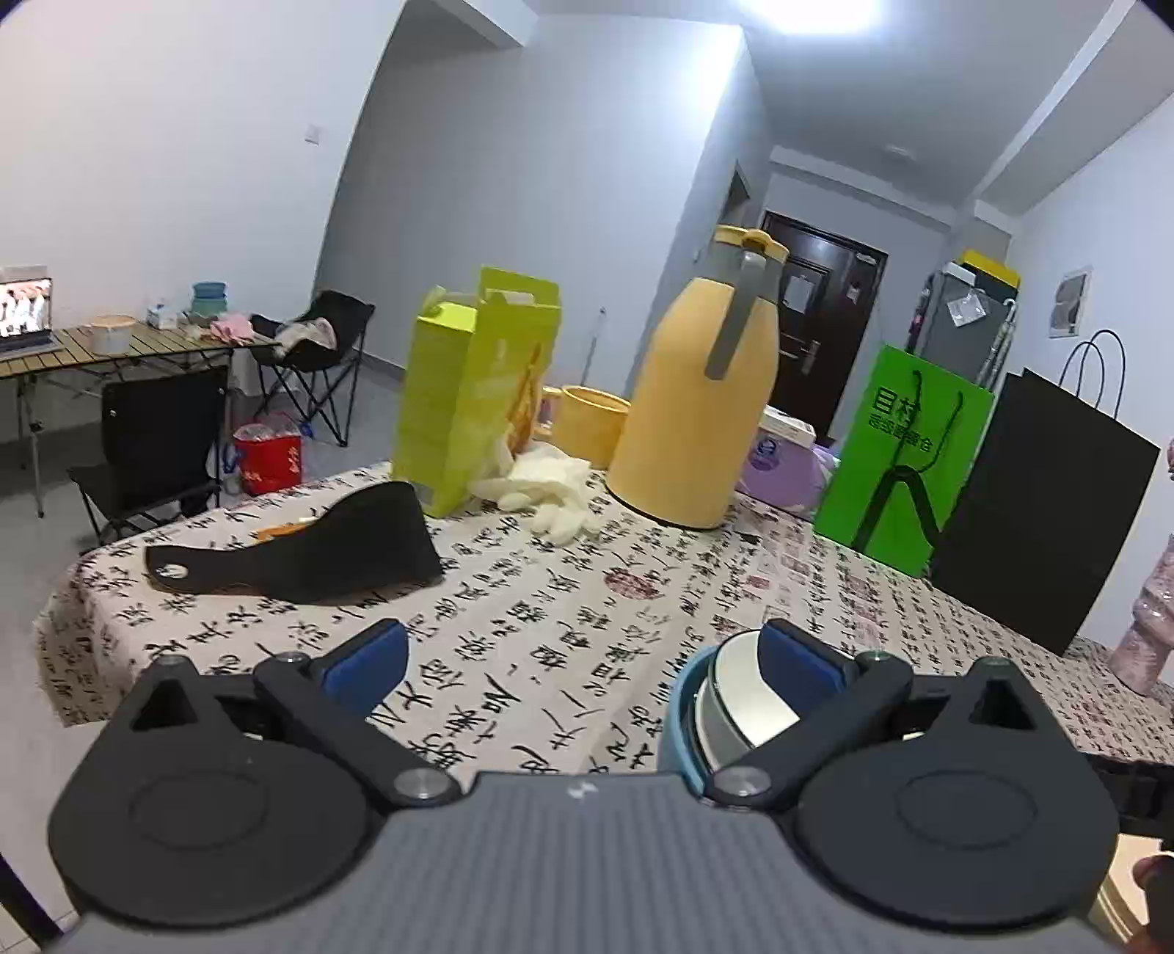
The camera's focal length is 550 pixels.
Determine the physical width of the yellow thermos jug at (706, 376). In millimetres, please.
about 140 mm
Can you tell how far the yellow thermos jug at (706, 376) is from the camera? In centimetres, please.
about 53.2 cm
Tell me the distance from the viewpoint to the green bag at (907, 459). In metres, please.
about 0.656 m
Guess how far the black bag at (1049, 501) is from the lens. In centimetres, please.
about 55.7 cm
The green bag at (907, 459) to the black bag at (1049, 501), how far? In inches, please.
about 9.3 in
